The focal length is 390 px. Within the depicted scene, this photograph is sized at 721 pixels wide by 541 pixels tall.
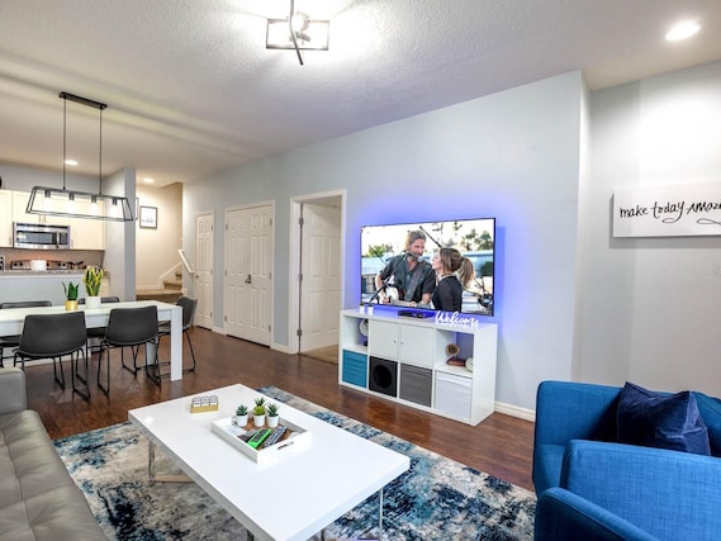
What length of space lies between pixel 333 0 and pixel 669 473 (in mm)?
2586

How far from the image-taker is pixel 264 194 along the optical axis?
5636mm

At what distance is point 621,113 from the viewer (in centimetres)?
318

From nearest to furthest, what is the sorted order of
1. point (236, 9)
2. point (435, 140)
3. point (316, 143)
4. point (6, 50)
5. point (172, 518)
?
1. point (172, 518)
2. point (236, 9)
3. point (6, 50)
4. point (435, 140)
5. point (316, 143)

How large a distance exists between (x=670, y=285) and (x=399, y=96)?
267 centimetres

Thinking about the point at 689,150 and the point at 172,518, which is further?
the point at 689,150

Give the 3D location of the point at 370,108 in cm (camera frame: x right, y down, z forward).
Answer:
(10, -155, 370)

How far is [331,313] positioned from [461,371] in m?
2.81

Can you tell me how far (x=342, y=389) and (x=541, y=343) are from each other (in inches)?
74.9

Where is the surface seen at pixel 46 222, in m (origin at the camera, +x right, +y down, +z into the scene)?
(-5.02, -0.77, 6.19)

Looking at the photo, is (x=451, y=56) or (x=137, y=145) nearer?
(x=451, y=56)

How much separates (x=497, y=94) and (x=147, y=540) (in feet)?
12.4

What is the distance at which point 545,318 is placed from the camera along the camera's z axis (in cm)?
307

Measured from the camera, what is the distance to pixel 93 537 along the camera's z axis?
1169 millimetres

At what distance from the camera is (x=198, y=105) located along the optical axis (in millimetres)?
3669

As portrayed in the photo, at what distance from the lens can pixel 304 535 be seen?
1.24 m

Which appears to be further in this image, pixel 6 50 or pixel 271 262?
pixel 271 262

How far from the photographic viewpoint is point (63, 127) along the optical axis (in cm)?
428

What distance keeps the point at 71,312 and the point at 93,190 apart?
15.0ft

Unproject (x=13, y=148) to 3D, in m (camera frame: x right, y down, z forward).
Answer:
(-4.61, -1.62, 5.15)

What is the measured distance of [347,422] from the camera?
304 cm

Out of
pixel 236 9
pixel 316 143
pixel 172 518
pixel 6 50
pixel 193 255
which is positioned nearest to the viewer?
pixel 172 518

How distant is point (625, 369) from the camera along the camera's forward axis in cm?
317
